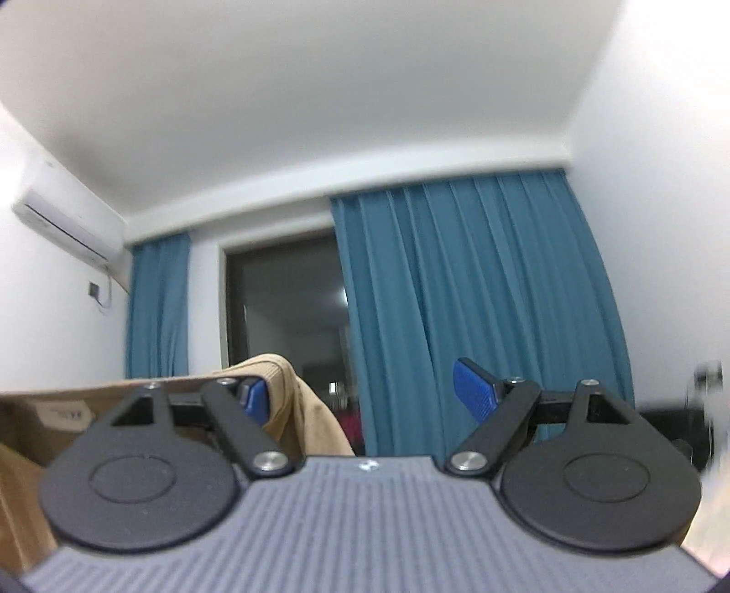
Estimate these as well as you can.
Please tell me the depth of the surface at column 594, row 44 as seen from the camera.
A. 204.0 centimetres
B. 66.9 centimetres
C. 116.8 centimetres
C

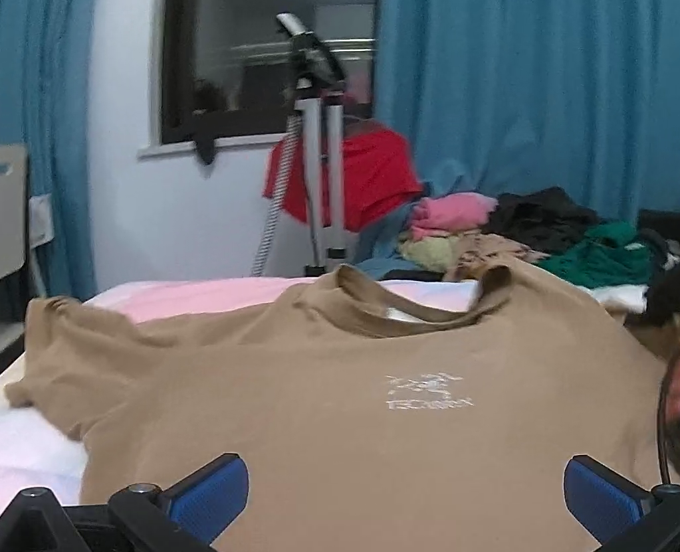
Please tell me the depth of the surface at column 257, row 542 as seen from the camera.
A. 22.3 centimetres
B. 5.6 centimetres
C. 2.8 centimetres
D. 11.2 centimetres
A

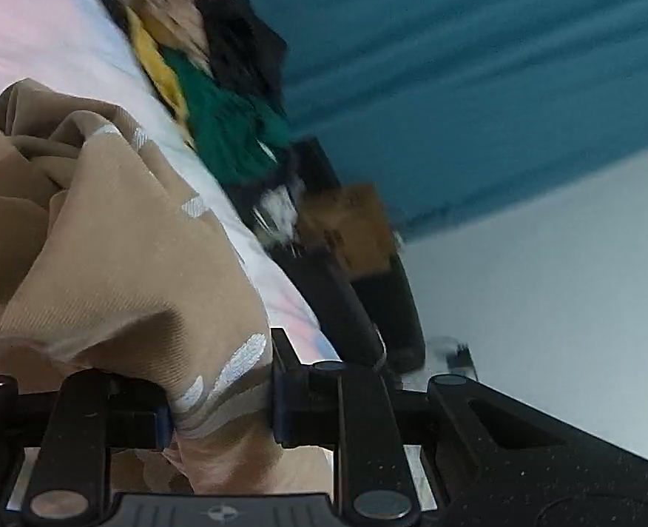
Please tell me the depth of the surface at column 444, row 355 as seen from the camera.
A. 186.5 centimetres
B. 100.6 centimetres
A

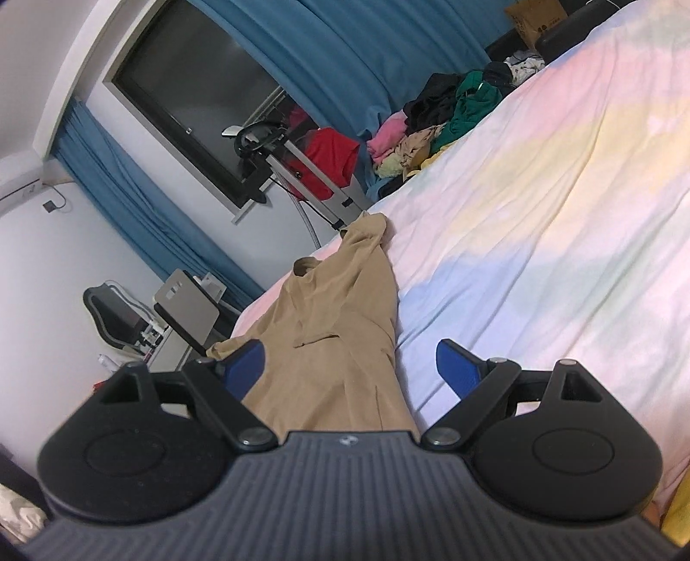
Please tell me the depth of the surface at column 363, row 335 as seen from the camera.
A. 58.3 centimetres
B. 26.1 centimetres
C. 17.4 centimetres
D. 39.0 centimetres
D

